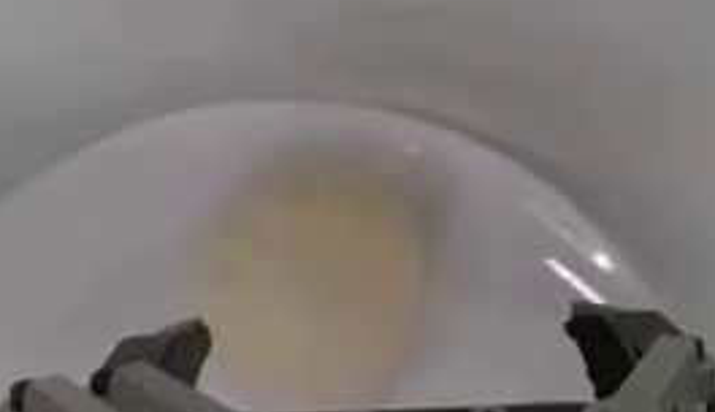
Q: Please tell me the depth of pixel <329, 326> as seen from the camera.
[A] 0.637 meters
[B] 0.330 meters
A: B
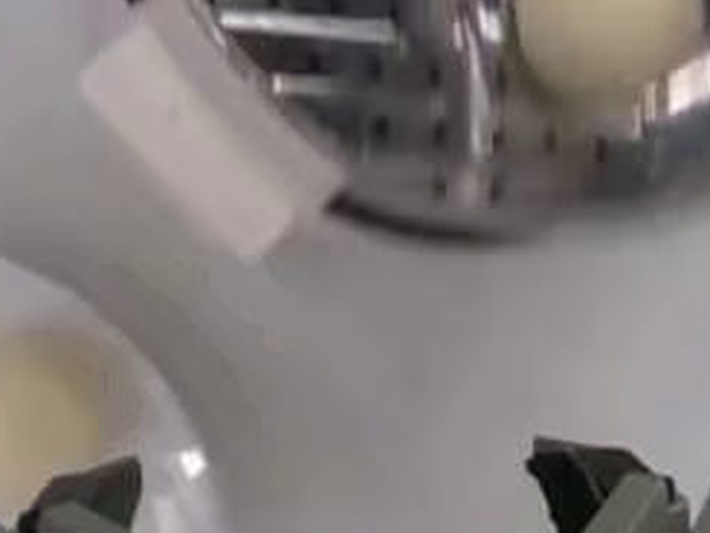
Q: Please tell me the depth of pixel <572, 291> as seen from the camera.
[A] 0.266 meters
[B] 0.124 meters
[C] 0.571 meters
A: C
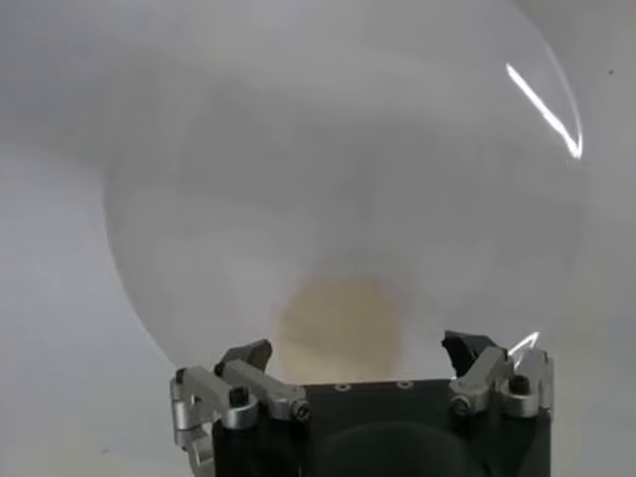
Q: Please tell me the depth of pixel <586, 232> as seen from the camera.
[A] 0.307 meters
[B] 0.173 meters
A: A
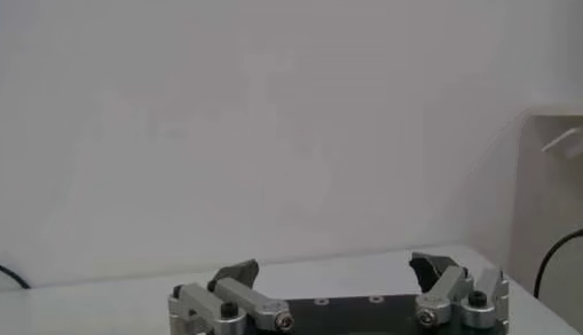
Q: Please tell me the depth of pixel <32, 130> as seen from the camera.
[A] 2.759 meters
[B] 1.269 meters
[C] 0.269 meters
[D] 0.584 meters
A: D
